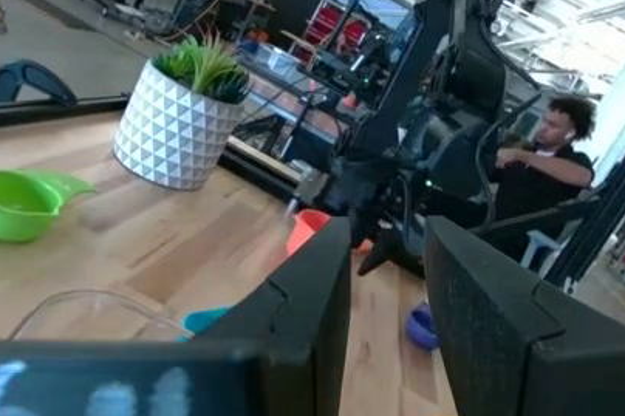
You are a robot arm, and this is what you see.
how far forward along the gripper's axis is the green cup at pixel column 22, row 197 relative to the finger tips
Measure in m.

roughly 0.29 m

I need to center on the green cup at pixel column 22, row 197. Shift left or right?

left

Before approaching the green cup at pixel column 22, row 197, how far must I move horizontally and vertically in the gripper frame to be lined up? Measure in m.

0.29 m left, then 0.12 m down

